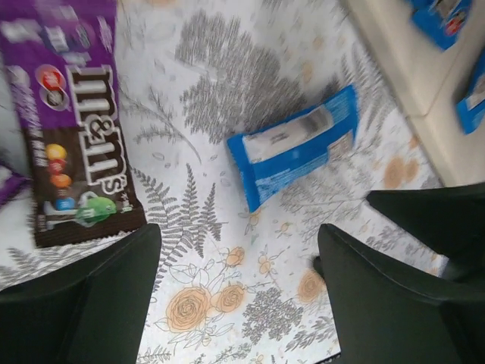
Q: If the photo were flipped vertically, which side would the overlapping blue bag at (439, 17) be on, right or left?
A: right
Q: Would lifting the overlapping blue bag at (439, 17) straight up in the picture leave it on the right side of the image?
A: yes
